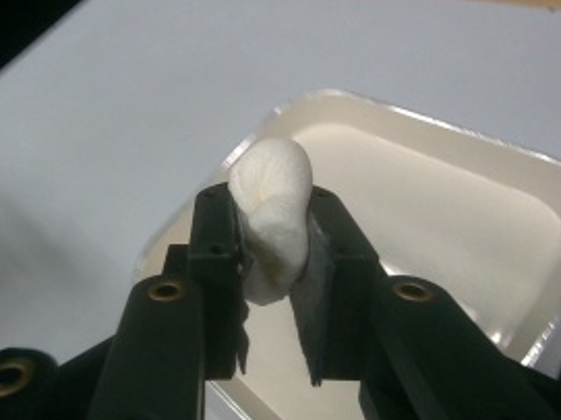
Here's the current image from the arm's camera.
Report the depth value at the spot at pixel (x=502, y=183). Roughly 0.206 m.
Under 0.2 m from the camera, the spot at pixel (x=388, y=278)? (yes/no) Yes.
